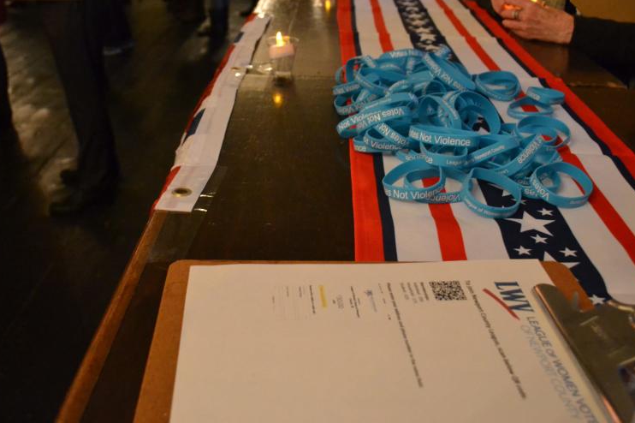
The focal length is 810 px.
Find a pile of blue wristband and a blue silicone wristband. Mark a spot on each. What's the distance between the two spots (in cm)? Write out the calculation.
Pile of blue wristband: pixel (455, 131), depth ≈ 87.6 cm
Blue silicone wristband: pixel (552, 189), depth ≈ 84.6 cm
Offset in the image plane ≈ 11.3 cm
Depth offset = 87.6 − 84.6 = 3.0 cm
Distance = √(offset in the image plane² + depth offset²) = √(11.3² + 3.0²) = 11.7 cm
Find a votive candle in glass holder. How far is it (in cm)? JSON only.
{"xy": [281, 56], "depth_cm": 117.7}
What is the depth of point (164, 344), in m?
0.63
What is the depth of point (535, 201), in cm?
83.4
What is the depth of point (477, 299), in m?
0.67
